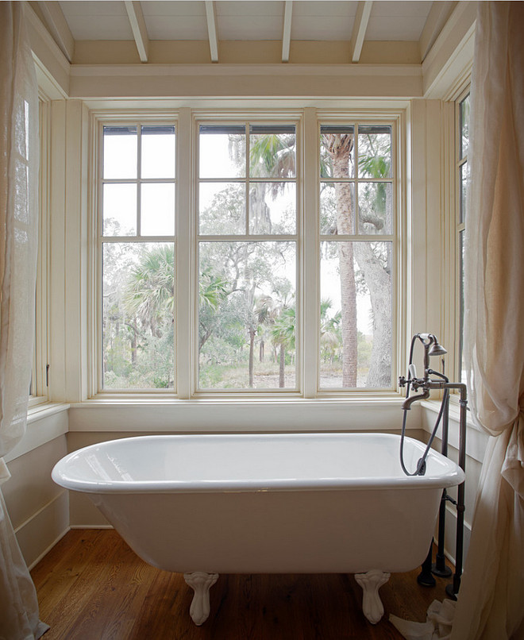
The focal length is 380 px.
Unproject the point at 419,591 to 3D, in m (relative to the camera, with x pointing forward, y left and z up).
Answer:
(1.70, -0.70, -1.21)

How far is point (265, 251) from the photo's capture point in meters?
2.42

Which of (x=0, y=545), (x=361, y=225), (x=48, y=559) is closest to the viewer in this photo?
(x=0, y=545)

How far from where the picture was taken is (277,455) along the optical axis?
2045 millimetres

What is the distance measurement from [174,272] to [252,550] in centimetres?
160

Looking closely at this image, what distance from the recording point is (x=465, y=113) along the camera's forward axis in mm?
2152

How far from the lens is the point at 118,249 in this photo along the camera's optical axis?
2.43 meters

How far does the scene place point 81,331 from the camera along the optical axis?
2273mm

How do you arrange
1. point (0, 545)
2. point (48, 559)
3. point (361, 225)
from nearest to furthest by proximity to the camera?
point (0, 545) < point (48, 559) < point (361, 225)

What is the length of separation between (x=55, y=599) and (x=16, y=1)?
8.17ft

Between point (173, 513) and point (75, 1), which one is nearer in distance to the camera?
point (173, 513)

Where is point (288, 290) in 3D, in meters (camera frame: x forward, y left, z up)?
(2.42, -0.17, 0.19)

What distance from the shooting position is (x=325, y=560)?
1.48 metres

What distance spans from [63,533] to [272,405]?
1388 mm

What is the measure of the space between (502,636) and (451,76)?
255cm

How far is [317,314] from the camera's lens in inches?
93.0

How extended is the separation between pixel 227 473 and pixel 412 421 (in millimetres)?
1112

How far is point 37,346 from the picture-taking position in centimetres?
227

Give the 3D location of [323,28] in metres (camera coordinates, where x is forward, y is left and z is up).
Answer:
(2.25, -0.36, 1.72)

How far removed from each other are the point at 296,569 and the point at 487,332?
1173 mm

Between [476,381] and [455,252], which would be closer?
[476,381]

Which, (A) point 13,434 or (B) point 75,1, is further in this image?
(B) point 75,1

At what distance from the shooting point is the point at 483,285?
1.45 metres
